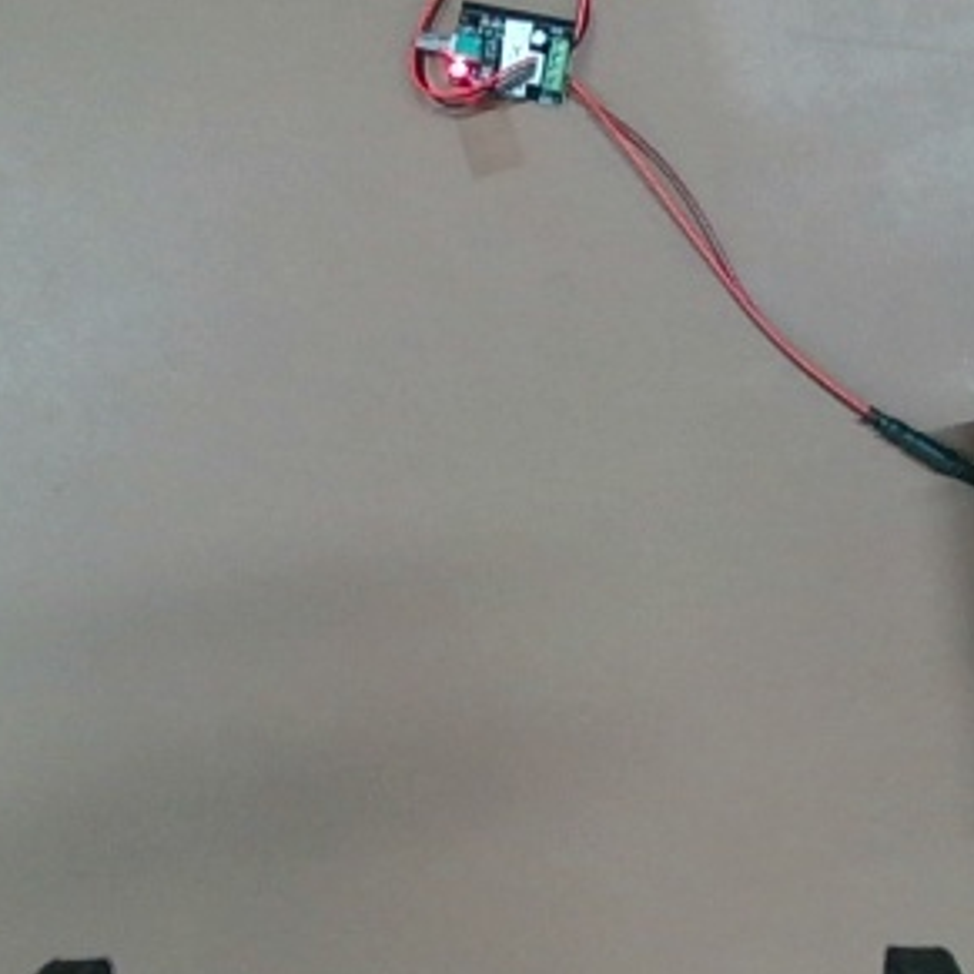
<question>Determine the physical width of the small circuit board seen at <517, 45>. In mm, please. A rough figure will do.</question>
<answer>That'd be about 34 millimetres.</answer>
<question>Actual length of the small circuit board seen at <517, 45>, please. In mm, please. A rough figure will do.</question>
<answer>close to 52 millimetres</answer>
